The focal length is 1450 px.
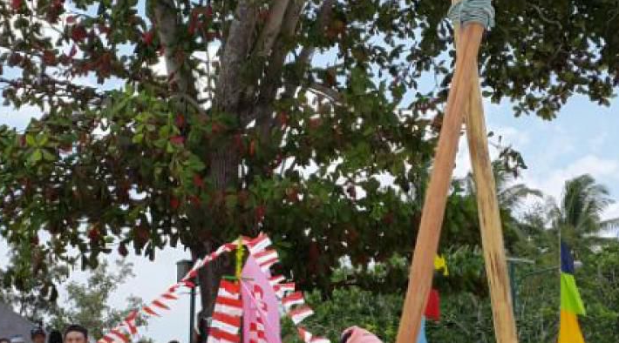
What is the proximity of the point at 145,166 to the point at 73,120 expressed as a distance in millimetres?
1050

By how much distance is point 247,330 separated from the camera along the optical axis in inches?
520

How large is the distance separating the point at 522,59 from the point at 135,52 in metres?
5.04

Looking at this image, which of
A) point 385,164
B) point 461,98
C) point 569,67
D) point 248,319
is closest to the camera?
point 461,98

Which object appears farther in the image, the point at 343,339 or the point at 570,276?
the point at 570,276

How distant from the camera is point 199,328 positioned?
16811 mm

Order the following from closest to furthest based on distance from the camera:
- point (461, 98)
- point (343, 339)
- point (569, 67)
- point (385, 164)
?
point (461, 98), point (343, 339), point (385, 164), point (569, 67)

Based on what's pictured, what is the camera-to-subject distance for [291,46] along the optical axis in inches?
662

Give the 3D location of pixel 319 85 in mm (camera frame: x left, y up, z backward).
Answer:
(-118, 1009, -17107)

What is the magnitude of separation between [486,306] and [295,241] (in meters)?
34.4

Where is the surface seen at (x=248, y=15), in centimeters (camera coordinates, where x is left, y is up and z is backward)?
(70, 180, -1672)

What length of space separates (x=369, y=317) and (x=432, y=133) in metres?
33.3

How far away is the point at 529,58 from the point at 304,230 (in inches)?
161

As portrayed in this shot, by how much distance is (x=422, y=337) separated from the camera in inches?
617

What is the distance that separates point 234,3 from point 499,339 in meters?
12.0

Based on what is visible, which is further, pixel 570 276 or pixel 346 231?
pixel 346 231

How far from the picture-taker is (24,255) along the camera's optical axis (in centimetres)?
1667

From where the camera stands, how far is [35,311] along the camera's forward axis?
50412mm

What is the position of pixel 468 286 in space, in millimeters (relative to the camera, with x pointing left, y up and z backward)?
(-2028, -1472, -18476)

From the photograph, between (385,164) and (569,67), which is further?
(569,67)

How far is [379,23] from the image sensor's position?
19143 mm

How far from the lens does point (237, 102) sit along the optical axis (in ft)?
55.6

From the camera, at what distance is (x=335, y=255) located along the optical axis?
1689 cm
